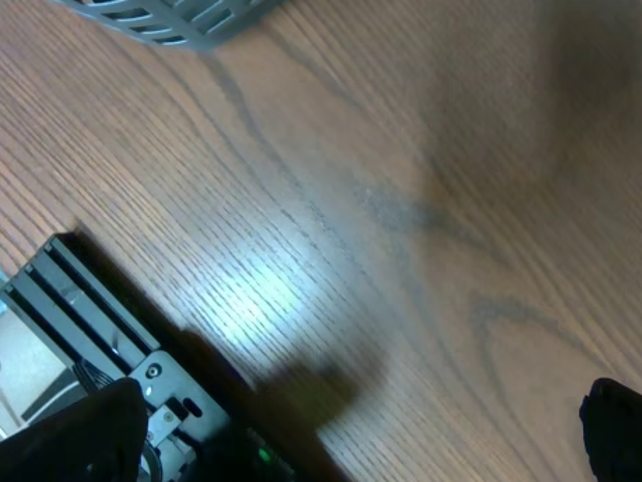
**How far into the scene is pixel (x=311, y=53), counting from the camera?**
Roughly 31.4 centimetres.

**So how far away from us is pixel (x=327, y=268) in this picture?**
It's 32.1 centimetres away.

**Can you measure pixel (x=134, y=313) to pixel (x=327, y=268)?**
The distance is about 13.7 centimetres.

